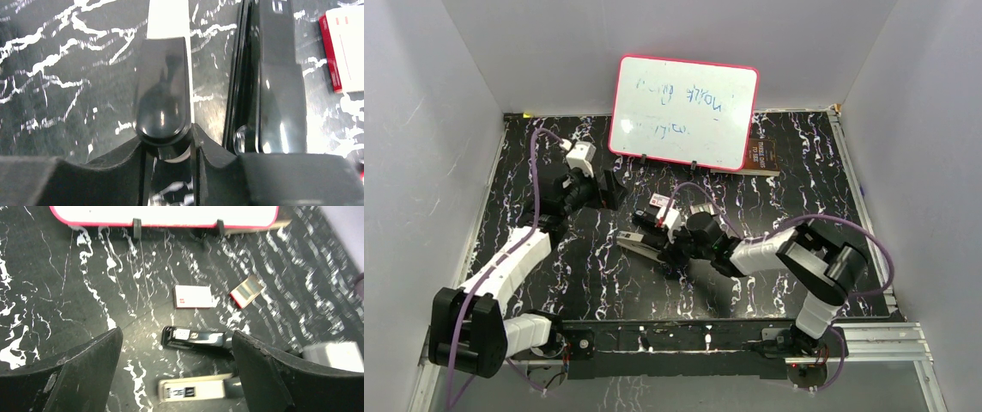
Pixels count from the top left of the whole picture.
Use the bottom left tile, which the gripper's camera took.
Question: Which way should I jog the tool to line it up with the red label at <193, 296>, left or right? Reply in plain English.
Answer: Compared with the jaws, the red label at <193, 296> is off to the right.

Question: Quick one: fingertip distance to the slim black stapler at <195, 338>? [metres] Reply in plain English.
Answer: The gap from the gripper tips to the slim black stapler at <195, 338> is around 0.135 m.

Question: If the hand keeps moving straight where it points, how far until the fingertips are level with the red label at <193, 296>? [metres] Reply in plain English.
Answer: Counting only the direction the gripper points, the red label at <193, 296> is ahead of the jaw tips by 0.153 m.

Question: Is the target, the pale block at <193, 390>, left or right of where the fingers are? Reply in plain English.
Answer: In the photo, the pale block at <193, 390> is found to the right of the gripper.

